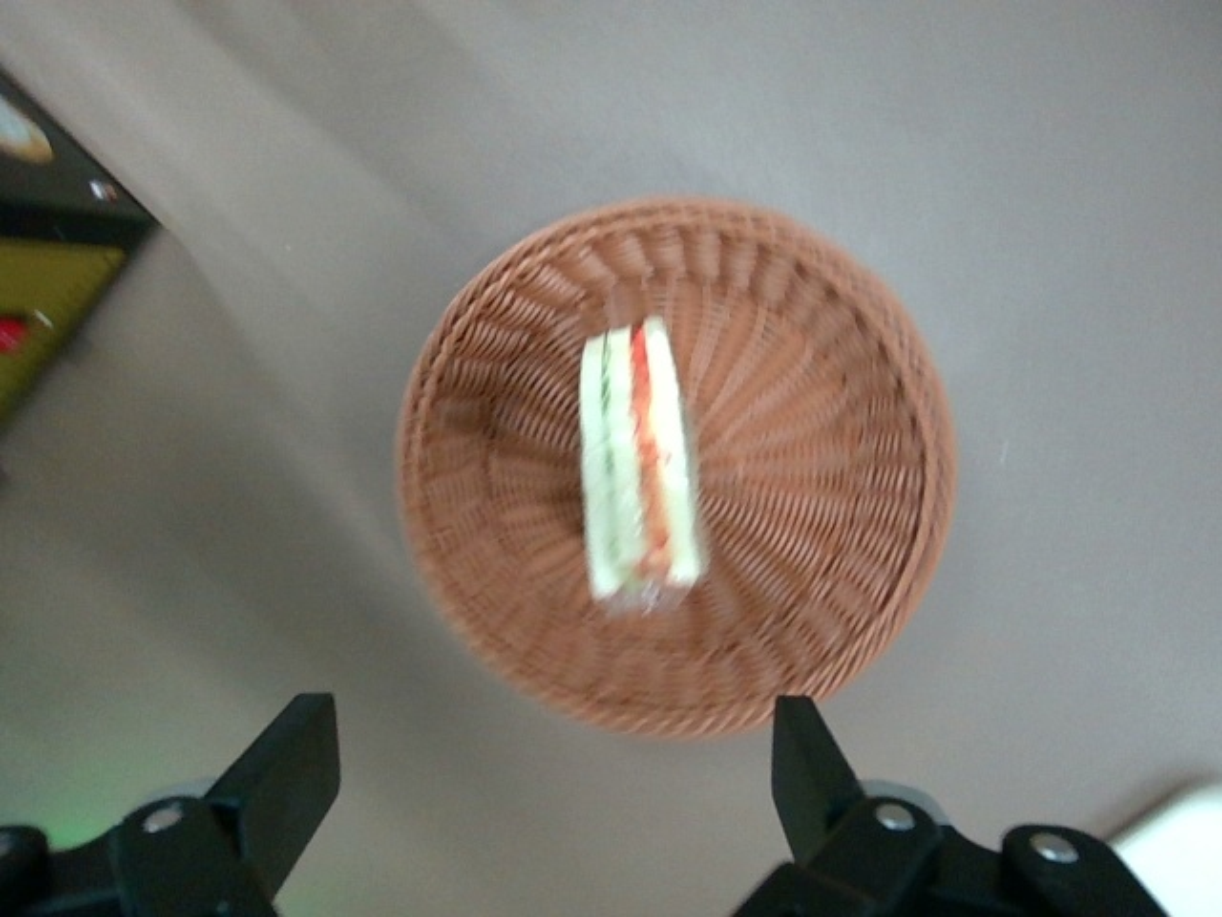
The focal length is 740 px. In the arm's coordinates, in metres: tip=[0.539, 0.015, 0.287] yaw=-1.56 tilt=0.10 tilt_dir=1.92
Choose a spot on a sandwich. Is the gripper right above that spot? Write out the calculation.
Sandwich: at (638, 469)
Spot straight below the gripper: (623, 506)
Gap right in the picture ≈ 0.006 m
Gap up in the picture ≈ 0.015 m
Picture right, in the arm's axes = (cos(yaw), sin(yaw)) = (cos(-1.56), sin(-1.56)) = (0.011, -1.000)
Picture up, in the arm's axes = (-sin(yaw), cos(yaw)) = (1.000, 0.011)
Move = gap right × picture right + gap up × picture up = 0.006 × (0.011, -1.000) + 0.015 × (1.000, 0.011) = (0.015, -0.006) m
Target = tip + move = (0.539, 0.015) + (0.015, -0.006) = (0.554, 0.009) m
Length of the move = √(0.015² + (-0.006)²) = 0.016 m
Lined up (within 0.02 m)? 0.016 < 0.02, so yes
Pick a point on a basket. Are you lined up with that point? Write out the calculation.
Basket: at (831, 440)
Spot straight below the gripper: (623, 506)
Gap right in the picture ≈ 0.110 m
Gap up in the picture ≈ 0.016 m
Picture right, in the arm's axes = (cos(yaw), sin(yaw)) = (cos(-1.56), sin(-1.56)) = (0.011, -1.000)
Picture up, in the arm's axes = (-sin(yaw), cos(yaw)) = (1.000, 0.011)
Move = gap right × picture right + gap up × picture up = 0.110 × (0.011, -1.000) + 0.016 × (1.000, 0.011) = (0.017, -0.110) m
Target = tip + move = (0.539, 0.015) + (0.017, -0.110) = (0.556, -0.095) m
Length of the move = √(0.017² + (-0.110)²) = 0.111 m
Lined up (within 0.02 m)? 0.111 ≥ 0.02, so no
